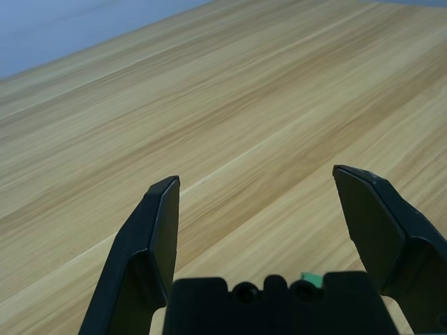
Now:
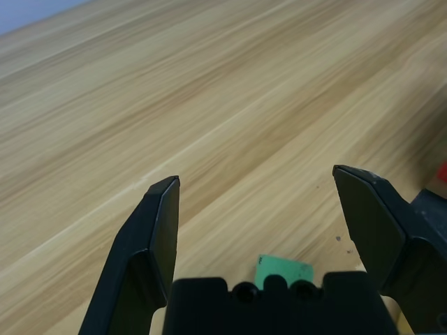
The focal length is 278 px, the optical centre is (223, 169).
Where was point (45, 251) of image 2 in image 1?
[87, 258]
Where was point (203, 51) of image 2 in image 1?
[238, 76]
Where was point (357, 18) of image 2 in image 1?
[388, 48]
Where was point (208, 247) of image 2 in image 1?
[246, 263]
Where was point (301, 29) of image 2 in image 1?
[333, 58]
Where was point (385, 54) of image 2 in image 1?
[420, 81]
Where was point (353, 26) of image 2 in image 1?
[384, 55]
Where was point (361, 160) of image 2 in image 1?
[400, 184]
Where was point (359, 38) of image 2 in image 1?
[391, 66]
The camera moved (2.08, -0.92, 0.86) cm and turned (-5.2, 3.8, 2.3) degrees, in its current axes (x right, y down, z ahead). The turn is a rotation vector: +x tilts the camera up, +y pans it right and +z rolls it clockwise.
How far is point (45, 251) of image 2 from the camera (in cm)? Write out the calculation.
Match in image 1: (87, 258)
Lens distortion: small
Without the rotation = (87, 258) rotated by (5.2, -3.8, -2.3) degrees = (71, 239)
Parallax in x = 71 − 45 = 26 px
Pixels from centre = 71 − 223 = -152 px
Depth = (focal length × move right − pixels from centre × move ahead) ÷ parallax = (278 × 2.08 − (-152) × 0.86) ÷ 26 = (578.24 − (-130.72)) ÷ 26 = 708.96 ÷ 26 = 27.3 cm
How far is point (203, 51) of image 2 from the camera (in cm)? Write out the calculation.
Match in image 1: (238, 76)
Lens distortion: small
Without the rotation = (238, 76) rotated by (5.2, -3.8, -2.3) degrees = (215, 47)
Parallax in x = 215 − 203 = 12 px
Pixels from centre = 215 − 223 = -8 px
Depth = (focal length × move right − pixels from centre × move ahead) ÷ parallax = (278 × 2.08 − (-8) × 0.86) ÷ 12 = (578.24 − (-6.88)) ÷ 12 = 585.12 ÷ 12 = 48.8 cm
